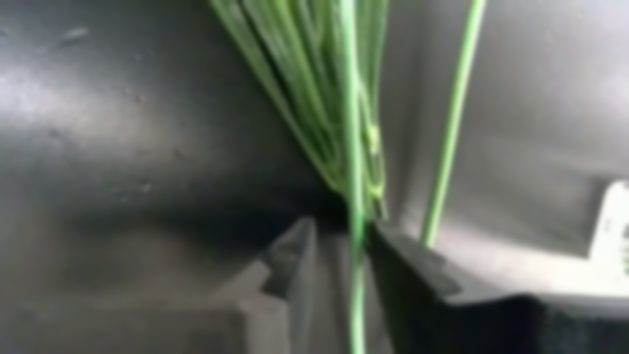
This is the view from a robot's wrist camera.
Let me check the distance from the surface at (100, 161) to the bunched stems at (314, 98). 6.0 cm
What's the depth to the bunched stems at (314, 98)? 8.9 cm
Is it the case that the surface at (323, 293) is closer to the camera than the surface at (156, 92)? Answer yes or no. No
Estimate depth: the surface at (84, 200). 8.4 cm
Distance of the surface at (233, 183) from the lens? 9.4 cm
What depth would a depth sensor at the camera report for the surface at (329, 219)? 10.2 cm
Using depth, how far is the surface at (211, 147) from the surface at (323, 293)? 6.0 cm
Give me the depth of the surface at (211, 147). 9.0 cm
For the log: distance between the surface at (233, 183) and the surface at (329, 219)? 3.2 cm
